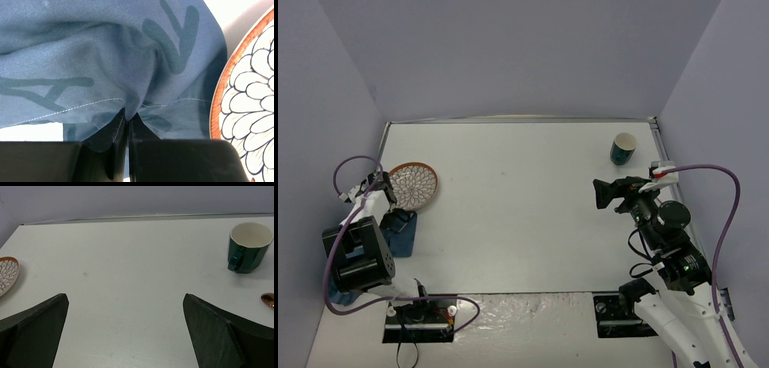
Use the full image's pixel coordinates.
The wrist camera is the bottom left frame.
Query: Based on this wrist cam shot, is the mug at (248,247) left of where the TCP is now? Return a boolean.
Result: false
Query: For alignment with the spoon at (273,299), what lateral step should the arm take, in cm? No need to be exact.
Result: 33 centimetres to the right
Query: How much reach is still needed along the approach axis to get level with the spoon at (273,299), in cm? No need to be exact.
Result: 15 centimetres
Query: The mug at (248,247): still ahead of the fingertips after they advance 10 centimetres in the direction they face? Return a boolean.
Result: true
